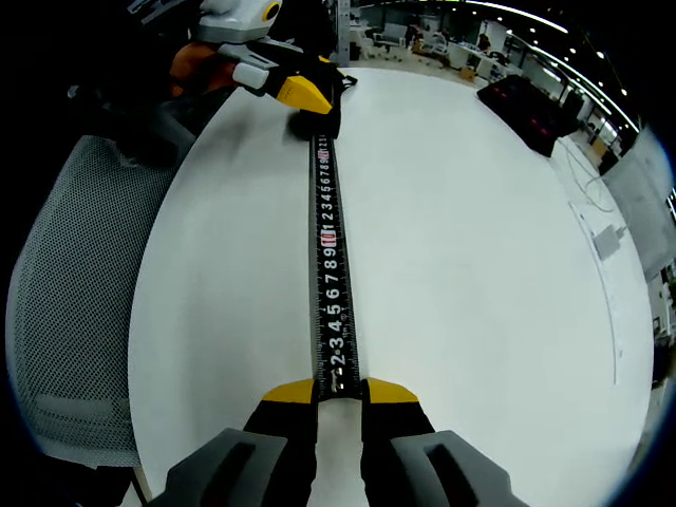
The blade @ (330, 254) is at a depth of 0.146 m.
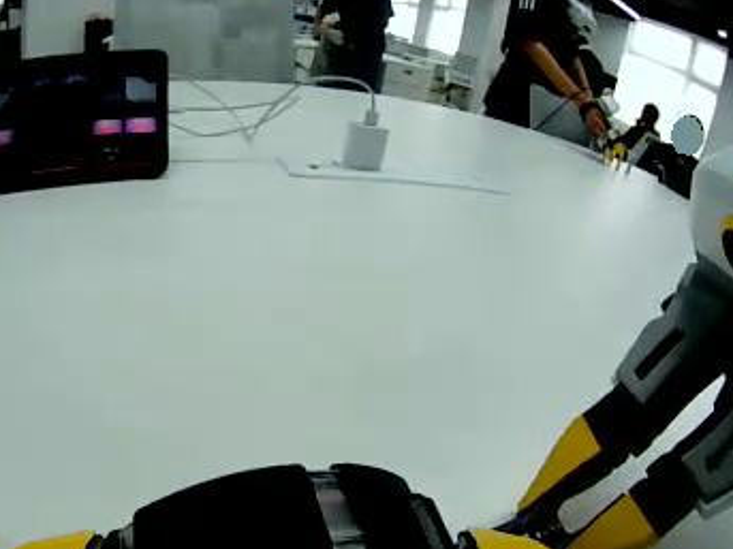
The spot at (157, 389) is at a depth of 0.190 m.
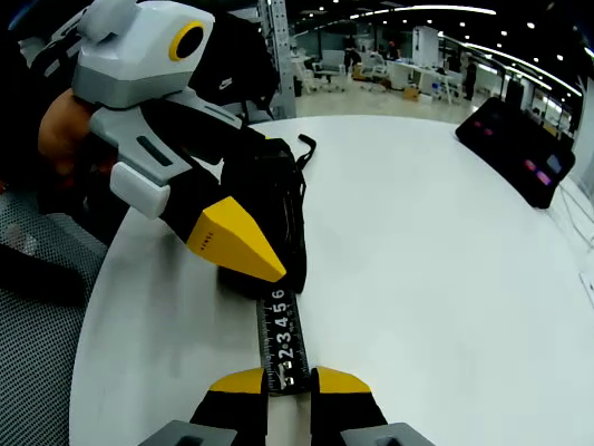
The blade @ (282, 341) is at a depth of 0.111 m.
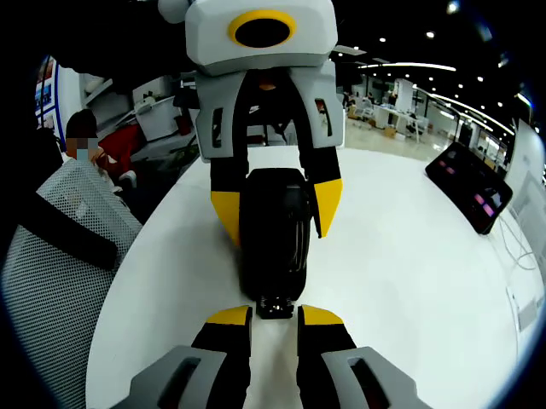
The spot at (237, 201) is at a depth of 0.125 m.
